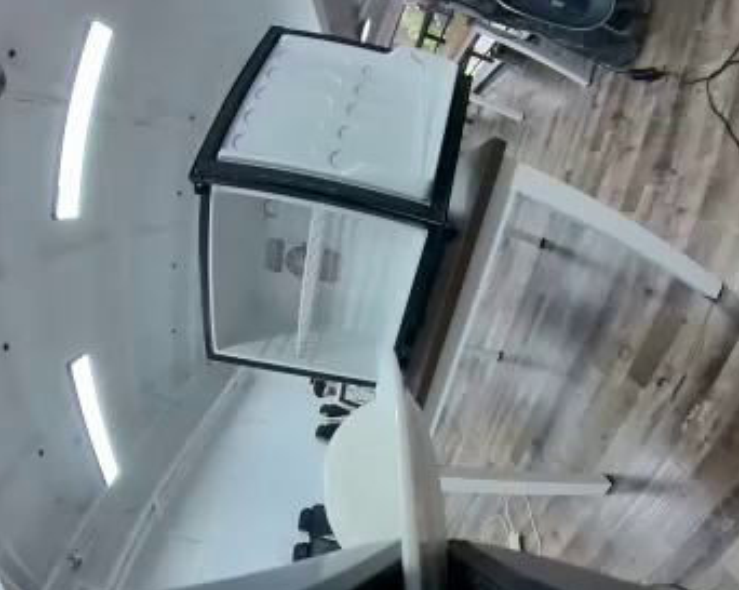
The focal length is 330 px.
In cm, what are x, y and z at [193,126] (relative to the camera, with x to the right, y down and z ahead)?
(-238.6, -232.4, 431.2)

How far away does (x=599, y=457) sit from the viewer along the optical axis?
0.85m

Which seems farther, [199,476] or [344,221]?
[199,476]

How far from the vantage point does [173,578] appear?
2646mm

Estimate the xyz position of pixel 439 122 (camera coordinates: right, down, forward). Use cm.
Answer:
(11.8, -32.9, 60.3)

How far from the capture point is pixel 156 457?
384.9 centimetres

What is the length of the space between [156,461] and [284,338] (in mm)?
4433

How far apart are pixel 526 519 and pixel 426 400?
107.9 centimetres

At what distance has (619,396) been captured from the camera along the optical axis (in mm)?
866

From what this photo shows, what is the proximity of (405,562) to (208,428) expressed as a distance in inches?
215.51

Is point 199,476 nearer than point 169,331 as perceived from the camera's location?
Yes

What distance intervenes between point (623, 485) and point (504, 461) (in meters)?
0.81

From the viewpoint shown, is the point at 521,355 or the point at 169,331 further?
the point at 169,331

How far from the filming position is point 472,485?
2.356 ft

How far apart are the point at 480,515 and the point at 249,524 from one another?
3.29 meters

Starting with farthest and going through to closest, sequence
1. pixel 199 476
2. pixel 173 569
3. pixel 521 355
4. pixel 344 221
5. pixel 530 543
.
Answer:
pixel 199 476
pixel 173 569
pixel 521 355
pixel 530 543
pixel 344 221

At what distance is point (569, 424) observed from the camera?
1068 mm

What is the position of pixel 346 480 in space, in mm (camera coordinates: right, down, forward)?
(-12, 74, 120)

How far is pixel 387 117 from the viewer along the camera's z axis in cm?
62.6

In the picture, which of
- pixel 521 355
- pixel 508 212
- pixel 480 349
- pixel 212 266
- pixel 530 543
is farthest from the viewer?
pixel 480 349

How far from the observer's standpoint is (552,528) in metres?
0.94

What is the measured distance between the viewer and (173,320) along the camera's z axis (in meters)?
4.93

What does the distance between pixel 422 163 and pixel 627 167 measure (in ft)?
3.75
